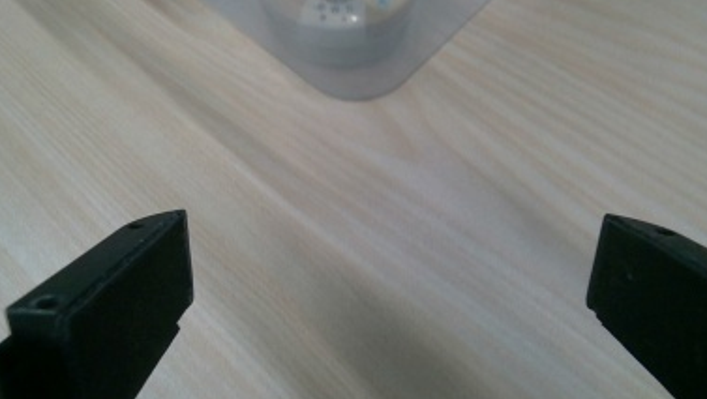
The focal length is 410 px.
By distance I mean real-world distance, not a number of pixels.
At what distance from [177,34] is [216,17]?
2.0 centimetres

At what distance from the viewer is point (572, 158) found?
6.78 inches

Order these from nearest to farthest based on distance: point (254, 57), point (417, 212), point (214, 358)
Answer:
point (214, 358), point (417, 212), point (254, 57)

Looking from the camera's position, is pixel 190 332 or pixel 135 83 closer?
pixel 190 332

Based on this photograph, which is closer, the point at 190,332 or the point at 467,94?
the point at 190,332

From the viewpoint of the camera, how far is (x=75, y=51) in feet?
0.604

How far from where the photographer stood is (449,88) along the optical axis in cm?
18.2

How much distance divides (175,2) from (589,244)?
0.215 m

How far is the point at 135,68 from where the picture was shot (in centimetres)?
18.2

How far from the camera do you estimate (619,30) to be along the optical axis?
0.197 meters

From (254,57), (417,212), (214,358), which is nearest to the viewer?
(214,358)

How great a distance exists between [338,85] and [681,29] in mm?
171

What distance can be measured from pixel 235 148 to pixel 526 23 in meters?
0.151

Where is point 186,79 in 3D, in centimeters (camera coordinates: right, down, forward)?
(-7.5, -5.4, 18.0)

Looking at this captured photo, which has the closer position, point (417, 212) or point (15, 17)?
point (417, 212)

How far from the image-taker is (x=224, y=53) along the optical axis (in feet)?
0.609

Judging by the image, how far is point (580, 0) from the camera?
20.3cm

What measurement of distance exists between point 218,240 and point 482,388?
0.357 feet

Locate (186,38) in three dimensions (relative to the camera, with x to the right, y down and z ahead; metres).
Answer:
(-0.078, -0.076, 0.188)

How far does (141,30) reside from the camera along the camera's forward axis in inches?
7.45

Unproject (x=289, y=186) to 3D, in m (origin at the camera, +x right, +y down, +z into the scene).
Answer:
(-0.026, -0.005, 0.164)

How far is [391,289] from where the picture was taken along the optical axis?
151mm
